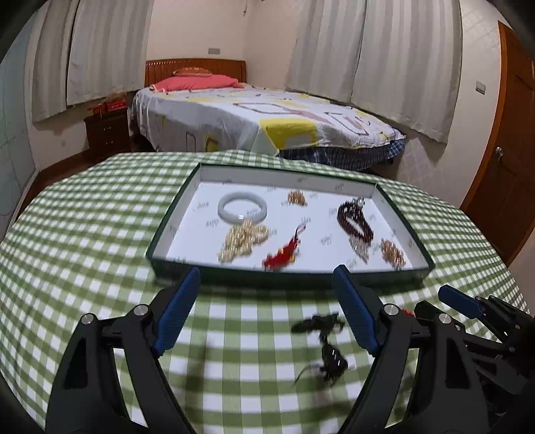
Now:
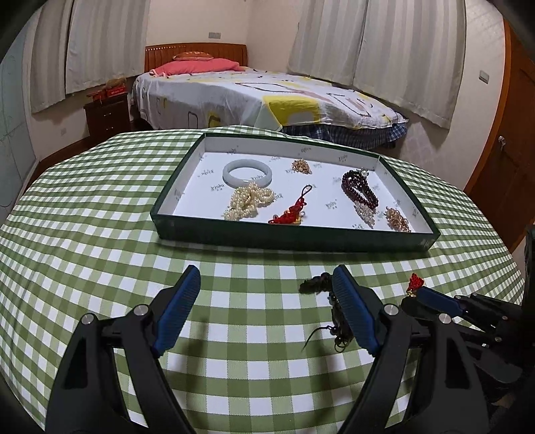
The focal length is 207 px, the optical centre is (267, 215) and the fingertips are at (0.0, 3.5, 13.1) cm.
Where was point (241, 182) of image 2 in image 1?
[236, 218]
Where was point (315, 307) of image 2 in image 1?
[305, 347]
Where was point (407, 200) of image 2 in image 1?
[403, 230]
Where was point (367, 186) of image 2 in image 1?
[363, 217]
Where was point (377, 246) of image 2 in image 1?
[370, 283]
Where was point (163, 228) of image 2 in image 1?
[159, 269]
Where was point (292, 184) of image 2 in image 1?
[287, 218]
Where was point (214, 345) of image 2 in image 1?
[210, 382]
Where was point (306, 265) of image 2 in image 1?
[298, 306]
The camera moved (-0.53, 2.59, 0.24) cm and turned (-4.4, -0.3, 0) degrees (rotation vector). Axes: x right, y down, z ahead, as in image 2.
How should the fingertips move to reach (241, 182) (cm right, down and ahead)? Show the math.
Match in image 1: (236, 218)
Lens distortion: small
Corrected for the turn = (236, 218) rotated by (4.4, 0.3, 0) degrees = (237, 202)
Shift in y = 202 - 182 = 20 px
Pixels from centre = 202 - 215 = -13 px
Depth = (focal length * move down - pixels from centre * move ahead) / shift = (207 * 2.59 - (-13) * 0.24) / 20 = (536.13 - (-3.12)) / 20 = 539.25 / 20 = 27.0 cm
Right of the camera = (x - centre x) * depth / focal length = (241 - 267) * 27.0 / 207 = -3.4 cm
Down from the camera = (y - centre y) * depth / focal length = (182 - 215) * 27.0 / 207 = -4.3 cm
Offset = (right, down, depth) - fingertips = (-3.4, -4.3, 27.0) - (0.0, 3.5, 13.1) = (-3.4, -7.8, 13.9) cm
Between the fingers? no
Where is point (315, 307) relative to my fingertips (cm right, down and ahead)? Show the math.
Match in image 1: (305, 347)
Lens distortion: too large to triangulate
Depth by eye ≈ 15.6 cm
Right of the camera ≈ 4.0 cm
Down from the camera ≈ 7.6 cm
Offset = (right, down, depth) - fingertips = (4.0, 7.6, 15.6) - (0.0, 3.5, 13.1) = (4.0, 4.1, 2.5) cm
Between the fingers? no
